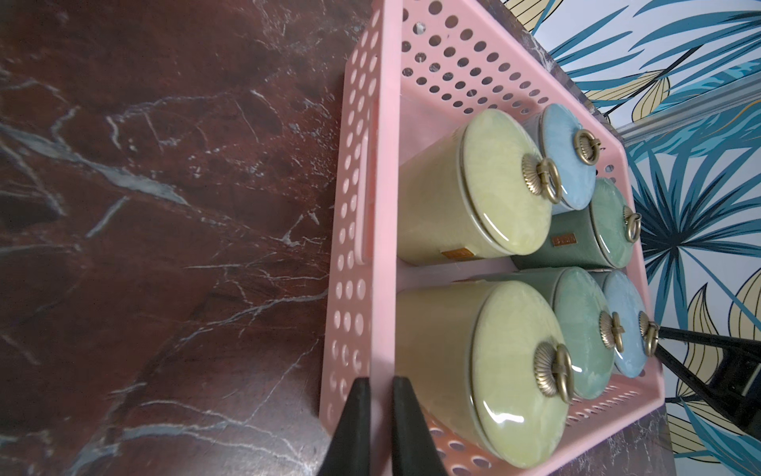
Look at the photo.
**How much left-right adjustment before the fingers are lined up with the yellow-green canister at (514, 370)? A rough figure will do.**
57 mm to the right

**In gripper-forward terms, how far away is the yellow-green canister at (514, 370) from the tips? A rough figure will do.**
Approx. 15 mm

